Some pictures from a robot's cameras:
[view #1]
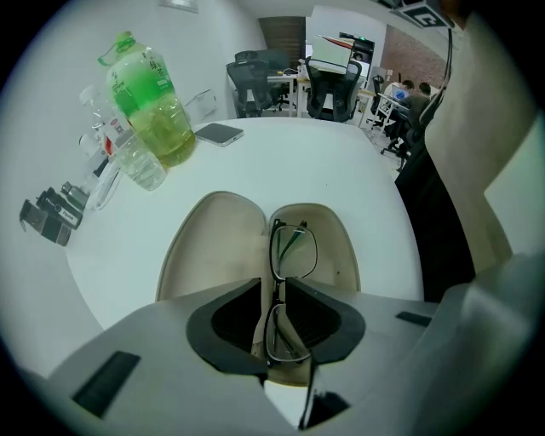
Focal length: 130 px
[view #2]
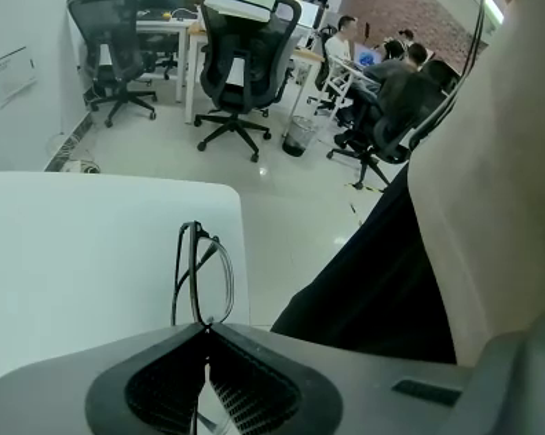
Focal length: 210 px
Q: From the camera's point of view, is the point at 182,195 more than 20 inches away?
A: no
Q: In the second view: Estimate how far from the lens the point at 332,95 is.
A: 103.1 inches
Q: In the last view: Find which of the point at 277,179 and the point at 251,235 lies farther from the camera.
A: the point at 277,179
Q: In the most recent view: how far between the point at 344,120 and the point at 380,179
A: 38.7 inches
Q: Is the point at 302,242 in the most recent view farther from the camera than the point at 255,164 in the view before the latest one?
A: yes
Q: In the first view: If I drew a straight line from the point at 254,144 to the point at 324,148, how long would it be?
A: 6.0 inches
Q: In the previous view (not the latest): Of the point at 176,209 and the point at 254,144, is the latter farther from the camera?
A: yes
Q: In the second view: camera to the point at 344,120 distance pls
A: 102.5 inches
